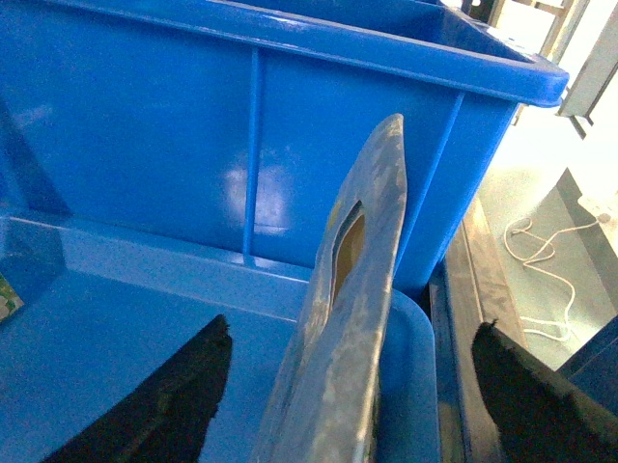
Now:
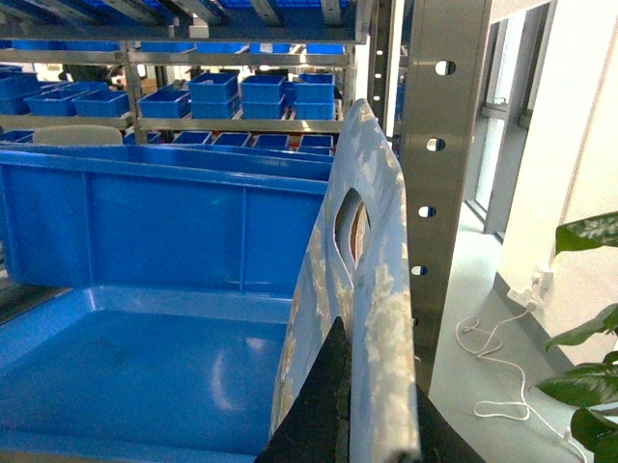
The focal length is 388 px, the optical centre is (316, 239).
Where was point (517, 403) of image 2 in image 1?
[558, 324]
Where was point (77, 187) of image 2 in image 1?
out of view
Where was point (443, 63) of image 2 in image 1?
out of view
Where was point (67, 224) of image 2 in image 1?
out of view
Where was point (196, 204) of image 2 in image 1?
[146, 68]
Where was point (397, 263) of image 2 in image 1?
moved
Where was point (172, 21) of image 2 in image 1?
out of view
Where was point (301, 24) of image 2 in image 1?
out of view
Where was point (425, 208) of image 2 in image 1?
out of view
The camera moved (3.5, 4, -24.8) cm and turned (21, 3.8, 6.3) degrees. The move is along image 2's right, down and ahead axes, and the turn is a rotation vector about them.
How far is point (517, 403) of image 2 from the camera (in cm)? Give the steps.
Match in image 1: (558, 324)
Lens distortion: small
With the camera's turn undone = (558, 324) rotated by (-21, -3.8, -6.3) degrees = (573, 455)
Parallax in x = 573 - 517 = 56 px
Pixels from centre = 573 - 316 = 257 px
Depth = (focal length * move right - pixels from centre * move ahead) / parallax = (388 * 3.5 - 257 * (-24.8)) / 56 = (1358 - (-6373.6)) / 56 = 7731.6 / 56 = 138.1 cm
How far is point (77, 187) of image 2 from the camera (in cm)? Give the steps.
Match in image 1: out of view, so can't triangulate
Depth: about 45.5 cm
